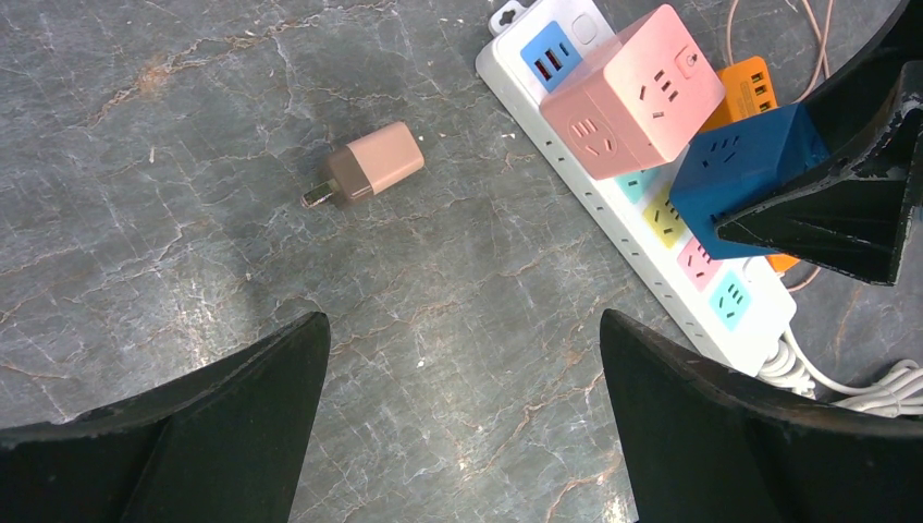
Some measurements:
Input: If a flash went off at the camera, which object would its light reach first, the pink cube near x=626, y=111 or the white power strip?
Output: The pink cube.
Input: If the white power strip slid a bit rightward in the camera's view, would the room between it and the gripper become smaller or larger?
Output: Larger.
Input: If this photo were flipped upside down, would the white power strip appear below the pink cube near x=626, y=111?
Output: No.
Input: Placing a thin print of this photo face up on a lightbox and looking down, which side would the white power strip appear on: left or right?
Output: Right.
